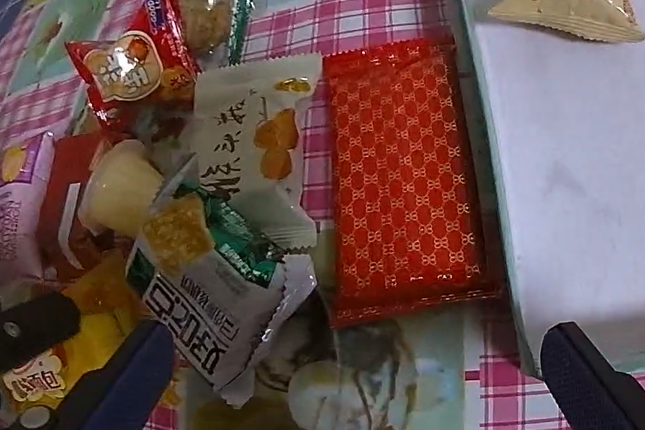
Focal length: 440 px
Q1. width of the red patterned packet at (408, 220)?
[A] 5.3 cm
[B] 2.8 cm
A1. A

